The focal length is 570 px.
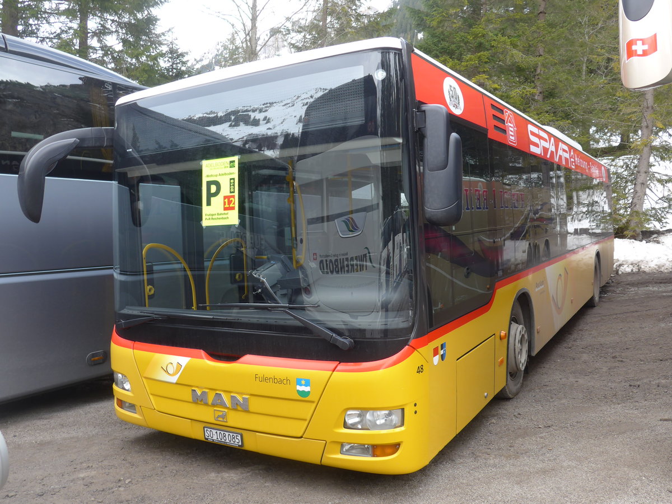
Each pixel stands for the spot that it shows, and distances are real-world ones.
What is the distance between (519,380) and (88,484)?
398 centimetres

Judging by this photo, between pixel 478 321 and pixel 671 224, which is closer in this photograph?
pixel 478 321

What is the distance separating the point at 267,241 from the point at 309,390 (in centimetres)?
95

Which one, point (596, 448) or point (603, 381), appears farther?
point (603, 381)

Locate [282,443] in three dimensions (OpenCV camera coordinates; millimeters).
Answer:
(-332, 1186, 3531)

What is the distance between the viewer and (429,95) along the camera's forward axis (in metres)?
3.70

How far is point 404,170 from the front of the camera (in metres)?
3.27

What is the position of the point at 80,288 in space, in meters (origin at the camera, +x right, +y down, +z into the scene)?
(-2.59, 0.37, 5.78)

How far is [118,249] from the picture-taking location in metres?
4.24

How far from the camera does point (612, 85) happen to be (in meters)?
19.8

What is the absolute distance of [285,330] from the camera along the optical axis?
3.45 meters

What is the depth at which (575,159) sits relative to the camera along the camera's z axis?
30.8ft

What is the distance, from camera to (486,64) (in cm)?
1914

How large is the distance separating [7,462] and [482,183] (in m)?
3.76

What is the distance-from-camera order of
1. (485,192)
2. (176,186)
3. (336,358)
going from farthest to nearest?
(485,192)
(176,186)
(336,358)

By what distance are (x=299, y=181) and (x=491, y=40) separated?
18280 millimetres

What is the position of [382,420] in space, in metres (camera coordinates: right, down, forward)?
(0.27, 0.97, 3.29)

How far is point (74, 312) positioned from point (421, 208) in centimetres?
401

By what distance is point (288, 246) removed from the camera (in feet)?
11.6

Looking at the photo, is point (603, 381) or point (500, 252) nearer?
point (500, 252)

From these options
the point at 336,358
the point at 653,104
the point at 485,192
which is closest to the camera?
the point at 336,358

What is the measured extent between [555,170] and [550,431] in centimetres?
414

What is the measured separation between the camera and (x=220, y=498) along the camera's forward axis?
3611 mm
